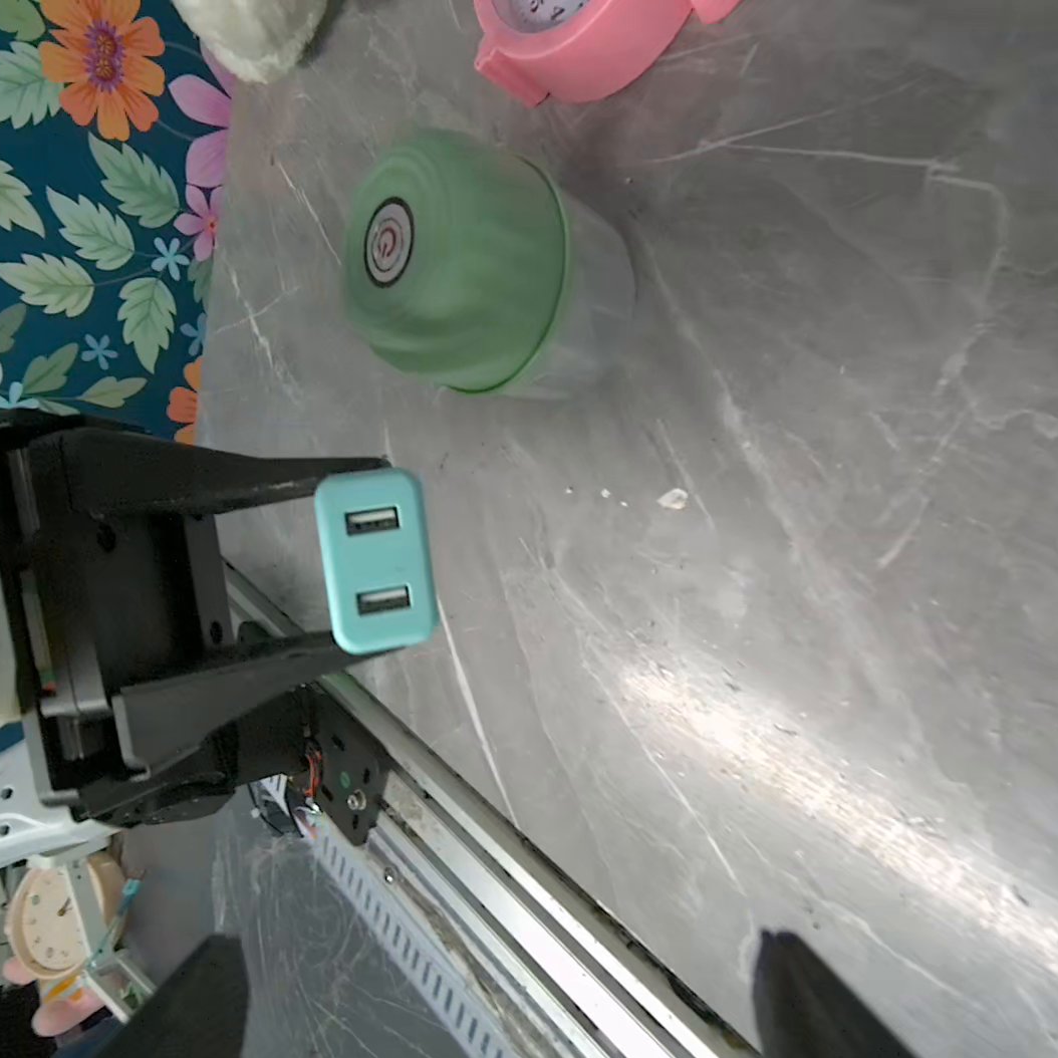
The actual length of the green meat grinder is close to 126 mm.
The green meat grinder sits 238 mm from the camera.
